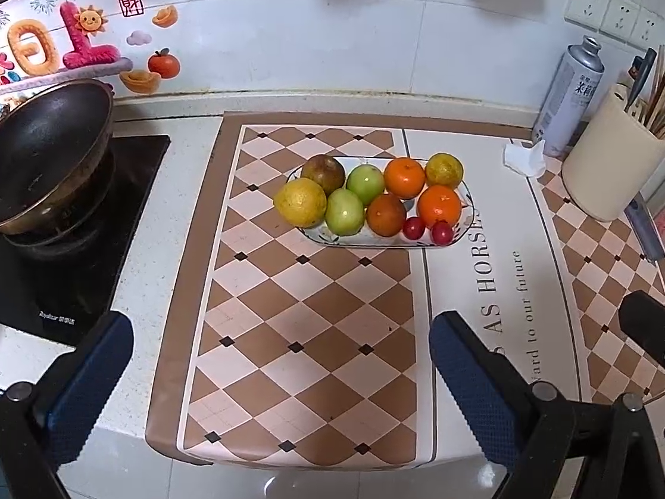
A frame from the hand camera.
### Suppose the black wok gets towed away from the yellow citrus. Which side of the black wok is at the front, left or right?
Left

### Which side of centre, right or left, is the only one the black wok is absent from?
Right

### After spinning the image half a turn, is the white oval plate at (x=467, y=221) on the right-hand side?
No

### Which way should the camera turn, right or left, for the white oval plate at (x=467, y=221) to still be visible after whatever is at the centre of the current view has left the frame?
Right

